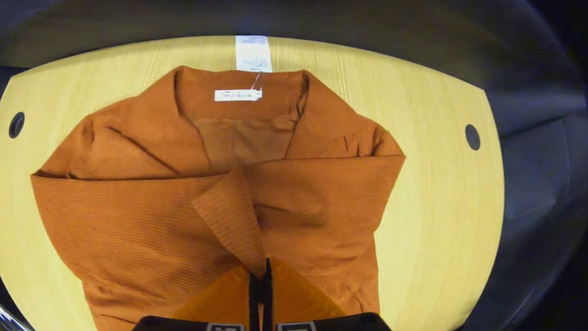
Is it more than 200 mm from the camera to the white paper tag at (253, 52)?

Yes

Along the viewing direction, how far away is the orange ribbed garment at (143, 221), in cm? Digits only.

18.2

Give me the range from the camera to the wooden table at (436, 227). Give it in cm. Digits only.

30.7

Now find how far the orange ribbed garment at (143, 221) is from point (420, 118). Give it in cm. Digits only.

41.9

